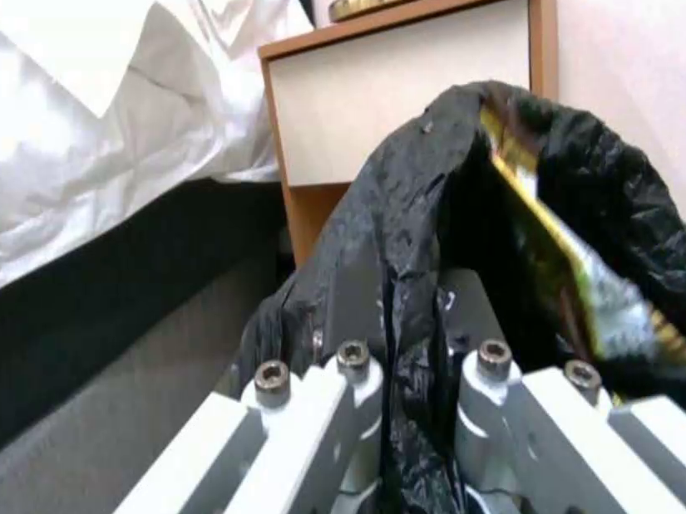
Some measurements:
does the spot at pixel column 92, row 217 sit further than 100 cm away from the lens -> no
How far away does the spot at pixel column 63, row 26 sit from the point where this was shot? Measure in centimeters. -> 39
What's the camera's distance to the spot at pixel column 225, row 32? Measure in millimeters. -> 680
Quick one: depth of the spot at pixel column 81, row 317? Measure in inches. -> 19
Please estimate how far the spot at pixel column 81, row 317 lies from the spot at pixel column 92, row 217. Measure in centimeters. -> 10
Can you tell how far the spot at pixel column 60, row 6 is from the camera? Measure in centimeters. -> 38
